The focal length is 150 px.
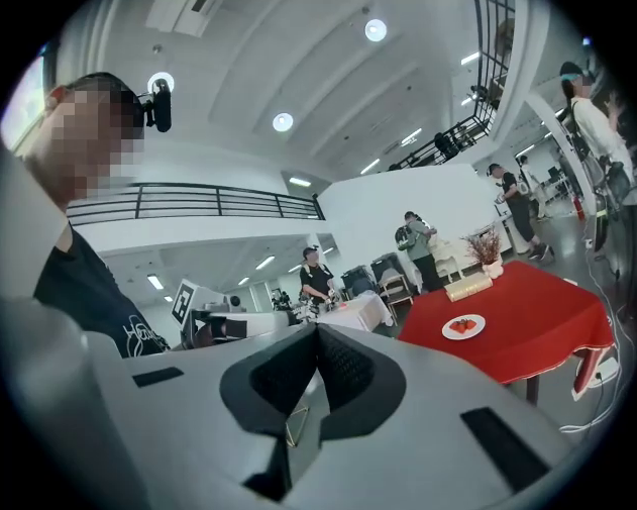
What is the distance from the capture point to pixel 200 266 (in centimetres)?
335.7

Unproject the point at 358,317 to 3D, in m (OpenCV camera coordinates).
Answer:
(0.410, 0.640, 1.464)

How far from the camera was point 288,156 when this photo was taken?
4636mm

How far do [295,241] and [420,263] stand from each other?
313.2 cm

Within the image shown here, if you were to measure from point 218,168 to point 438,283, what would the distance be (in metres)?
5.291

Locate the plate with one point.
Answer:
[464, 326]

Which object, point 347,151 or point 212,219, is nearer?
point 212,219

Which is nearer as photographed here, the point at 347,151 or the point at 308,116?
the point at 308,116

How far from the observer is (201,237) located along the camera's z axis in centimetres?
215.1

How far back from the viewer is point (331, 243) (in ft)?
15.769

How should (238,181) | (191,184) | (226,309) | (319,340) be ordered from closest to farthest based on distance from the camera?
(319,340)
(226,309)
(191,184)
(238,181)

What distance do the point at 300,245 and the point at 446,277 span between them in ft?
12.603

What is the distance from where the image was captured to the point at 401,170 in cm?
297.9

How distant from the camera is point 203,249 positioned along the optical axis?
2.849 m

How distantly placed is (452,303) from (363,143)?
21.043 feet

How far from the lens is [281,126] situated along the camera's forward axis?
3074 millimetres

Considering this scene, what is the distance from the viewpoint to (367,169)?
19.139ft

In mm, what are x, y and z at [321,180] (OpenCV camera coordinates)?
(114, -2831, 5401)
